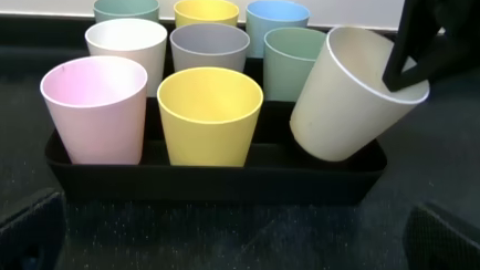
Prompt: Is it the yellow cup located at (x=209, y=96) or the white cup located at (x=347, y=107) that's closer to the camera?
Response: the white cup

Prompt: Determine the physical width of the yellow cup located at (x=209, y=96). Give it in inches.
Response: ~2.6 inches

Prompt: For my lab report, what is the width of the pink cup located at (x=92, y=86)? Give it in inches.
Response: ~2.5 inches

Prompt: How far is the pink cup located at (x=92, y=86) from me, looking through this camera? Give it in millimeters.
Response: ~281 millimeters

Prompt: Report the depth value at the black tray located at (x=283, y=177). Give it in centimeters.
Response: ~26.0 centimeters

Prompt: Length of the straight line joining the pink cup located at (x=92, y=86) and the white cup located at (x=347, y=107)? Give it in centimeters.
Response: ~19.0 centimeters

